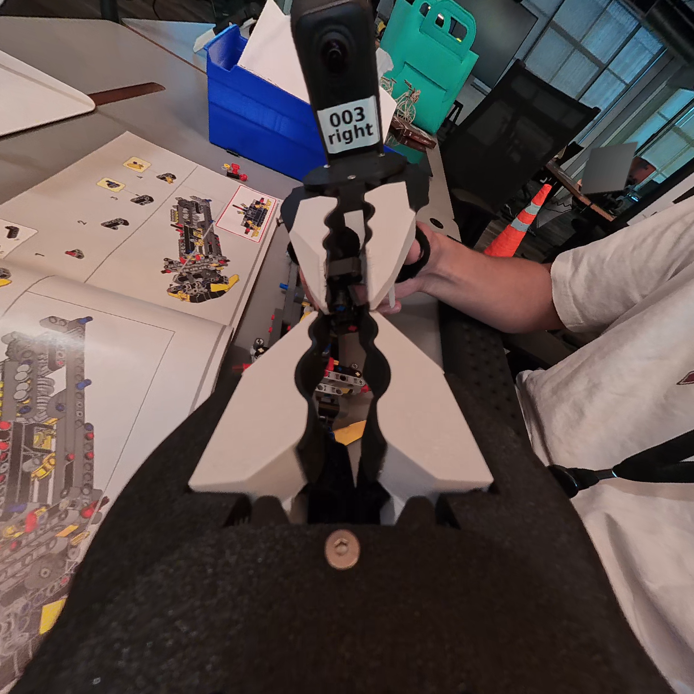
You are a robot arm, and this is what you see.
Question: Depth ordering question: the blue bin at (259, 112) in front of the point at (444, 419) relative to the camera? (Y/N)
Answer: N.

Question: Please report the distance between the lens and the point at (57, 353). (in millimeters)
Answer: 162

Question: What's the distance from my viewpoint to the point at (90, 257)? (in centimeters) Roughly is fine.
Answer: 23

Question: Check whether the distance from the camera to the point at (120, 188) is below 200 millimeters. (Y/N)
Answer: N.

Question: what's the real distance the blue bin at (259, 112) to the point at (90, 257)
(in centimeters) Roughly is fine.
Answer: 30

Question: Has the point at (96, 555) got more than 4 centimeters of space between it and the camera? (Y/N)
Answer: Y.

